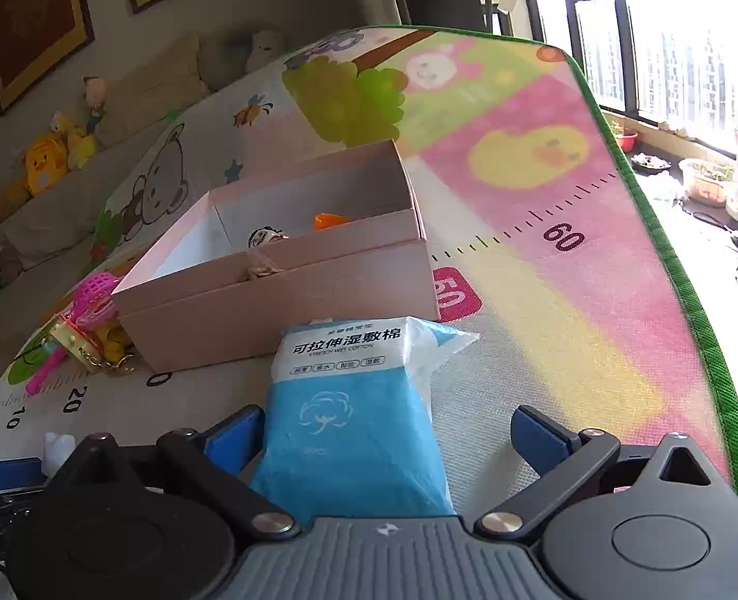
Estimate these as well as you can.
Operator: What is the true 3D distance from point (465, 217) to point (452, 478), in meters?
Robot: 0.234
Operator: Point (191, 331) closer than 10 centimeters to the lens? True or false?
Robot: False.
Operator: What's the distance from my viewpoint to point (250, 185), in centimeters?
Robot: 36.9
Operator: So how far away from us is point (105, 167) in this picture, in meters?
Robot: 1.131
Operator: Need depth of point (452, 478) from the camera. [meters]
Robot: 0.139
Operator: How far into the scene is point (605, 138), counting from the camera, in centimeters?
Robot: 30.0
